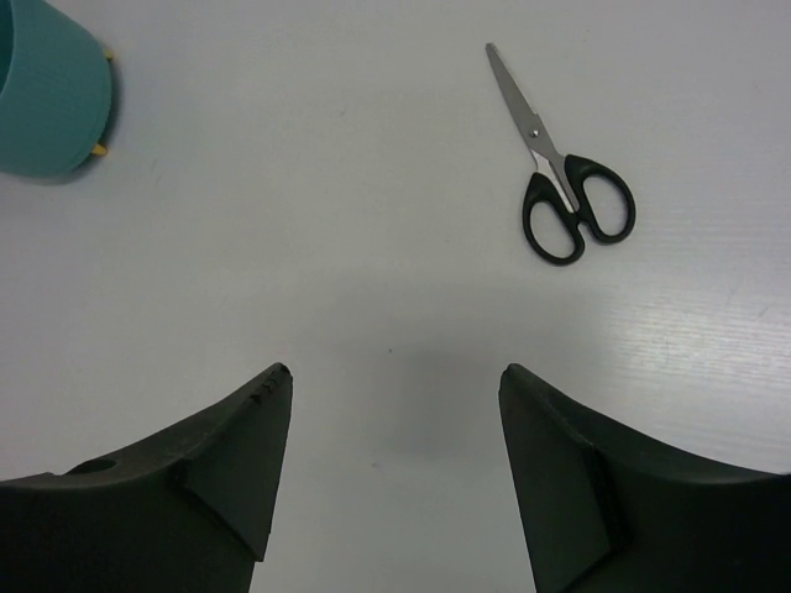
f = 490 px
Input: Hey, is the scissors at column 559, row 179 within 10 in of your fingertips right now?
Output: yes
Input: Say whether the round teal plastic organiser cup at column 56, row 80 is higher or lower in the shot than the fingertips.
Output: higher
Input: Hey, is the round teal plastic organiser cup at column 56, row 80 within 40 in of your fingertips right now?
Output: yes
